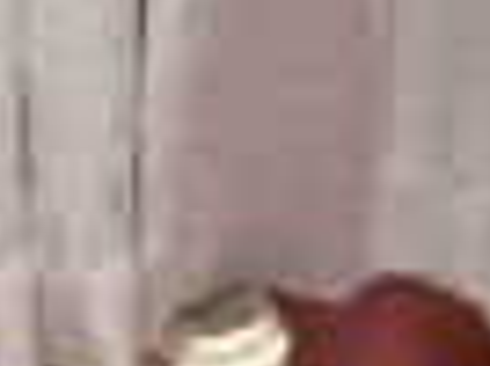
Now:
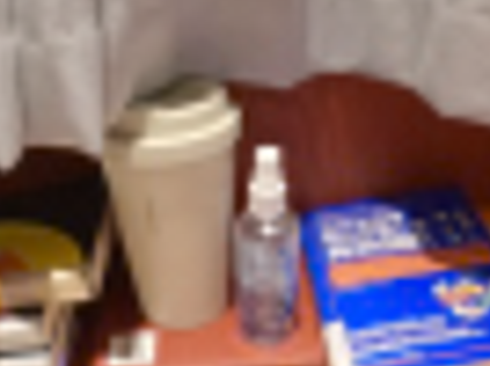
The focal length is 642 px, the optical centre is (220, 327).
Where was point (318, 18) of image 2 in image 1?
[383, 216]
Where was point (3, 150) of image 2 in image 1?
out of view
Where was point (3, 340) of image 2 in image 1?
out of view
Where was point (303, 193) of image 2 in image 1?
out of view
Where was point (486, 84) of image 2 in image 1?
out of view
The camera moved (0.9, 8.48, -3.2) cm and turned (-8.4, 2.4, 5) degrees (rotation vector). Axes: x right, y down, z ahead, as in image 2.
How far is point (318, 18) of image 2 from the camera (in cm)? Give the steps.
Same point in image 1: (383, 216)
Lens distortion: too large to triangulate
Estimated depth ≈ 41.7 cm
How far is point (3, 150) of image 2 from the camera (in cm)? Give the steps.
Same point in image 1: out of view, so can't triangulate
Estimated depth ≈ 30.6 cm
